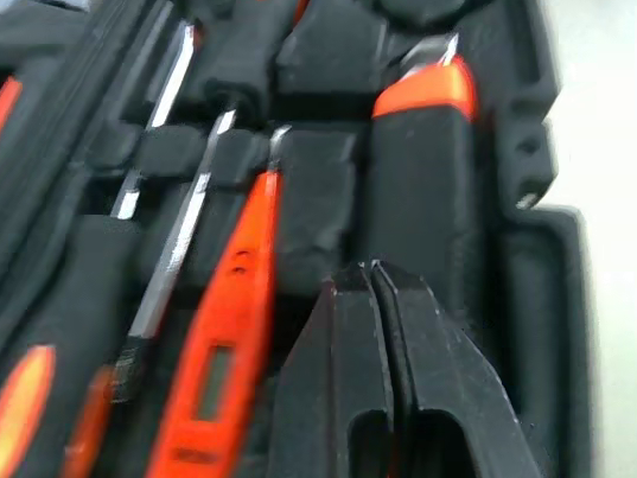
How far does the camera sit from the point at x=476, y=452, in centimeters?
about 5.3 cm
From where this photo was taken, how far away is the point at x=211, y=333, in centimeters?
about 10.4 cm
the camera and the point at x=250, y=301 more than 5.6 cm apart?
yes
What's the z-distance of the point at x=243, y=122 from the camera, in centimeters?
about 14.7 cm
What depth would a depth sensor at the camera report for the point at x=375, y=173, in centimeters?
about 12.2 cm
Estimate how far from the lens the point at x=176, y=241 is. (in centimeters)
about 12.1 cm
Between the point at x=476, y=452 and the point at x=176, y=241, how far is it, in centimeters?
about 9.0 cm
